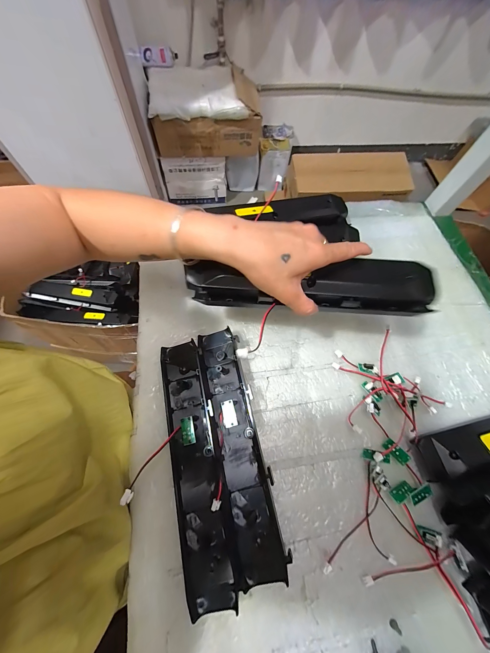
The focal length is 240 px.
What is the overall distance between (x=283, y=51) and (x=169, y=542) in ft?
5.723

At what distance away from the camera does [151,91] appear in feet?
3.568

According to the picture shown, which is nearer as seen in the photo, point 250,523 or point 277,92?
point 250,523

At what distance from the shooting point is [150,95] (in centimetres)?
108.7

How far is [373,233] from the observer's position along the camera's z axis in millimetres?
448

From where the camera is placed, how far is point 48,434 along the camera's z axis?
17.5 centimetres

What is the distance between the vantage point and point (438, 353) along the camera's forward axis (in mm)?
362

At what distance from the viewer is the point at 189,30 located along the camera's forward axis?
3.541 feet

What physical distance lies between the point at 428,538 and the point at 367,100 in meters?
1.714

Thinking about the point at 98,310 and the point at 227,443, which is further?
the point at 98,310

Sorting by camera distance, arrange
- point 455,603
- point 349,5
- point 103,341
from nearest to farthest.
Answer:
1. point 455,603
2. point 103,341
3. point 349,5

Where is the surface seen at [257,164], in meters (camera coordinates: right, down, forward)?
(0.071, -0.903, 1.368)

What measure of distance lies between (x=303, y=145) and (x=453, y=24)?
0.715 metres

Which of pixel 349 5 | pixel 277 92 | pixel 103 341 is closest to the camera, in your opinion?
pixel 103 341

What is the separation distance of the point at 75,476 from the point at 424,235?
60.7 centimetres

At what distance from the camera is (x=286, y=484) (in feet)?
0.943

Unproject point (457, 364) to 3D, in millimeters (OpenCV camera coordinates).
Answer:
(310, 55, 357)

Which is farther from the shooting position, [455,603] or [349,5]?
[349,5]

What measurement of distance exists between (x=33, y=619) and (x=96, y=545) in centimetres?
6.3

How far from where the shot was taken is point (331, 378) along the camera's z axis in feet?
1.117

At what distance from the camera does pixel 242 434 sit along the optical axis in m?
0.303

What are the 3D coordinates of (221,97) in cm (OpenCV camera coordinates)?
(-10.4, -101.0, 108.0)

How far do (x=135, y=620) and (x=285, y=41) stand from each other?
178.8 cm
